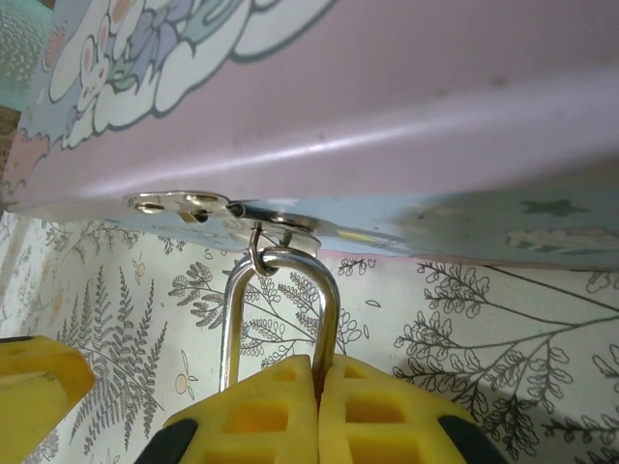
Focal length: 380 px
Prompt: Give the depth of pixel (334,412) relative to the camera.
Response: 6.6 cm

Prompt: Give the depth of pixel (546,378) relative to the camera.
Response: 7.6 cm

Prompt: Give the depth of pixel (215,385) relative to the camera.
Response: 14.2 cm

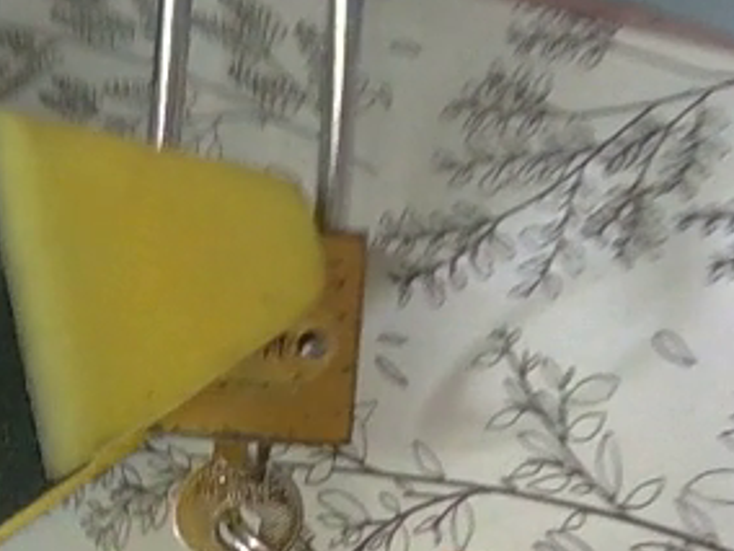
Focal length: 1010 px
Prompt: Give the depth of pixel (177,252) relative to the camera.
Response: 10.0 cm

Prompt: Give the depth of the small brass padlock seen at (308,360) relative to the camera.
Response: 11.6 cm

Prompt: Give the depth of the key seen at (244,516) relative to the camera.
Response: 13.8 cm

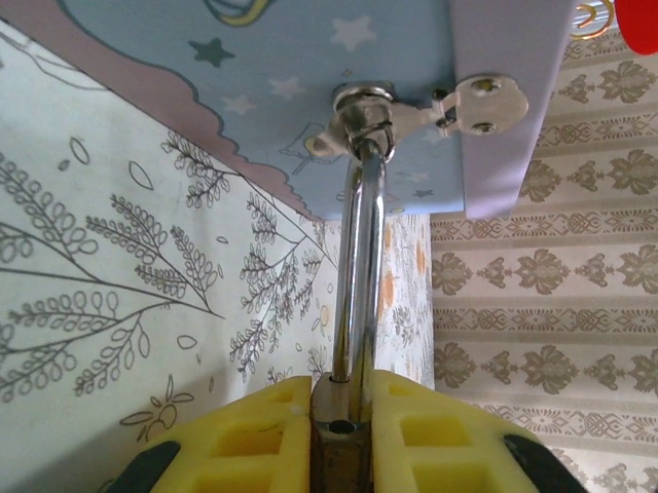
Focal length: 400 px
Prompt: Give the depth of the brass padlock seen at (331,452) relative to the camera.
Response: 6.9 cm

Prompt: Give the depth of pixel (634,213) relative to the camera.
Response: 56.7 cm

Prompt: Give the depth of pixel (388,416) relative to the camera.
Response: 7.0 cm

